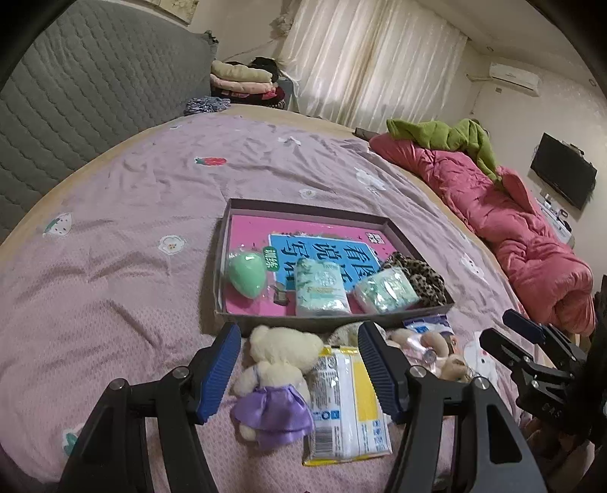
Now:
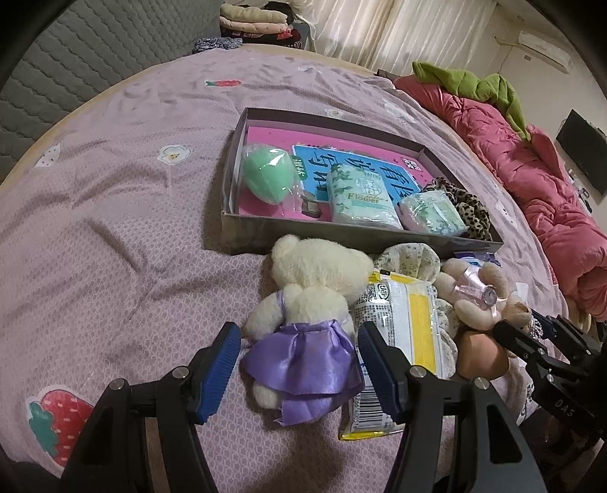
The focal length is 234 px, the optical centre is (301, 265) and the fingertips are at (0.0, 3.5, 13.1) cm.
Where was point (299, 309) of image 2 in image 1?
[268, 378]
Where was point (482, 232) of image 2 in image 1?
[435, 297]
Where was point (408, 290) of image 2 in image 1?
[352, 360]
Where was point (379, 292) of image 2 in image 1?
[328, 363]
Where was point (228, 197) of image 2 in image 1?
[218, 296]
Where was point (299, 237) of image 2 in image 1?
[268, 326]
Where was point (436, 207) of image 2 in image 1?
[387, 286]
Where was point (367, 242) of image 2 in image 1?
[322, 324]
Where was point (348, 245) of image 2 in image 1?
[305, 329]
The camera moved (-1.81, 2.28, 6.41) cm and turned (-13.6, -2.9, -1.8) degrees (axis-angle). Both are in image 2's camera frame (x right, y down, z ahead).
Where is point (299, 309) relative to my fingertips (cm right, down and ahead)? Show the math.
Match in image 1: (268, 378)
Lens distortion: too large to triangulate
Estimated depth ≈ 11.6 cm
Right of the camera = (x - centre x) × depth / focal length = (299 - 301) × 11.6 / 234 = -0.1 cm
Down from the camera = (y - centre y) × depth / focal length = (309 - 265) × 11.6 / 234 = 2.2 cm
Offset = (right, down, depth) - fingertips = (-0.1, 2.2, 11.6) - (0.0, 3.5, 13.1) = (-0.1, -1.3, -1.5) cm
Is that point where the fingertips would close? maybe
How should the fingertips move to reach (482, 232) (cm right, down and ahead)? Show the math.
Match in image 1: (435, 297)
Lens distortion: too large to triangulate
Estimated depth ≈ 20.6 cm
Right of the camera ≈ 20.7 cm
Down from the camera ≈ -3.8 cm
Offset = (right, down, depth) - fingertips = (20.7, -3.8, 20.6) - (0.0, 3.5, 13.1) = (20.7, -7.3, 7.5) cm
Is that point where the fingertips would close? no
